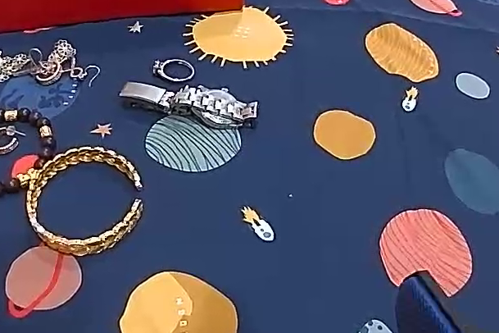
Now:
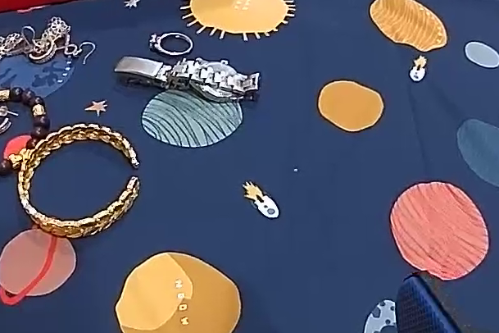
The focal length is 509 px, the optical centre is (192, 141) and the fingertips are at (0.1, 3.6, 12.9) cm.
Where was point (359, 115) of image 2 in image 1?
[352, 143]
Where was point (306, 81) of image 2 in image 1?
[302, 110]
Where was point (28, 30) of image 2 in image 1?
[35, 52]
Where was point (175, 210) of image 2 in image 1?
[176, 231]
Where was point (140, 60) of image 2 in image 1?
[143, 85]
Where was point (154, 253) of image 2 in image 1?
[156, 272]
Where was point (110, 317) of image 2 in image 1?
[113, 331]
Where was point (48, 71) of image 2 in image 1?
[54, 93]
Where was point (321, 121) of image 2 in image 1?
[316, 149]
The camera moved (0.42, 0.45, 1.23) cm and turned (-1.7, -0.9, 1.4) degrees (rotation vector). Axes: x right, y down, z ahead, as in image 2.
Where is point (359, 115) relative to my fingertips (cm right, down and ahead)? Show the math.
Same point in image 1: (352, 143)
Lens distortion: small
Corrected for the turn = (352, 143) rotated by (1.7, 0.9, -1.4) degrees = (361, 124)
Parallax in y = 124 - 115 = 9 px, too small to triangulate
Depth ≈ 24.6 cm
Right of the camera ≈ 8.4 cm
Down from the camera ≈ -1.3 cm
Offset = (right, down, depth) - fingertips = (8.4, -1.3, 24.6) - (0.1, 3.6, 12.9) = (8.3, -4.9, 11.7) cm
If I closed now, would that point be between the fingertips? no
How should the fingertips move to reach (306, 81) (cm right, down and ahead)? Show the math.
Same point in image 1: (302, 110)
Lens distortion: small
Corrected for the turn = (302, 110) rotated by (1.7, 0.9, -1.4) degrees = (310, 92)
Parallax in y = 92 - 81 = 11 px
Pixels from centre = 92 - 141 = -49 px
Depth = (focal length × move down - pixels from centre × move ahead) / parallax = (509 × 0.45 - (-49) × 1.23) / 11 = (229.05 - (-60.27)) / 11 = 289.32 / 11 = 26.3 cm
Right of the camera = (x - centre x) × depth / focal length = (306 - 192) × 26.3 / 509 = 5.9 cm
Down from the camera = (y - centre y) × depth / focal length = (81 - 141) × 26.3 / 509 = -3.1 cm
Offset = (right, down, depth) - fingertips = (5.9, -3.1, 26.3) - (0.1, 3.6, 12.9) = (5.8, -6.7, 13.4) cm
If I closed now, would that point be between the fingertips? no
